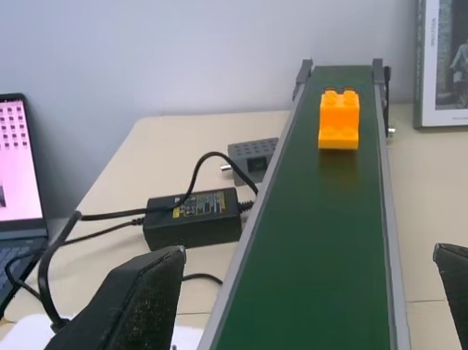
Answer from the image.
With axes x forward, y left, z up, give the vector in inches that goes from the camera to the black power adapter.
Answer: 13.7, 2.7, 0.1
